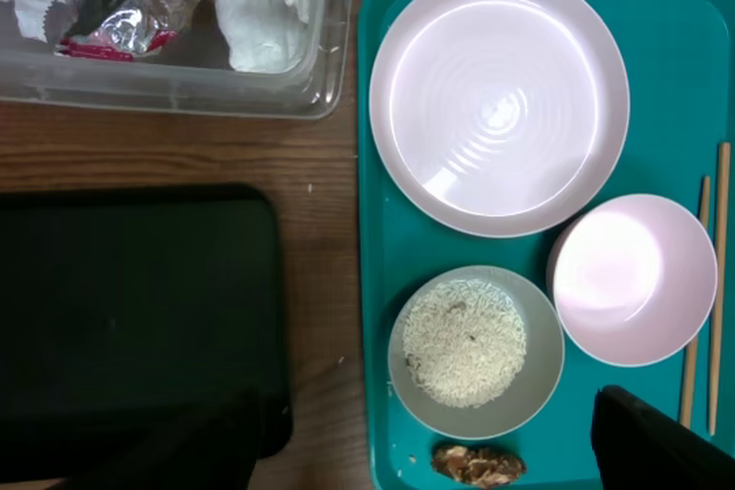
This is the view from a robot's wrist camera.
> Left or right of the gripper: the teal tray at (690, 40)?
right
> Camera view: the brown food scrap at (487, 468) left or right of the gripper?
right
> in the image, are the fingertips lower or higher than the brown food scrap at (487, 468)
higher
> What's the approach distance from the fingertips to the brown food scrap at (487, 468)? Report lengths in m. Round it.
roughly 0.15 metres
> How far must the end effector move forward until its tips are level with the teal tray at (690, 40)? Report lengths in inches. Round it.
roughly 12 inches
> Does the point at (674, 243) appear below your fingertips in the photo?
no
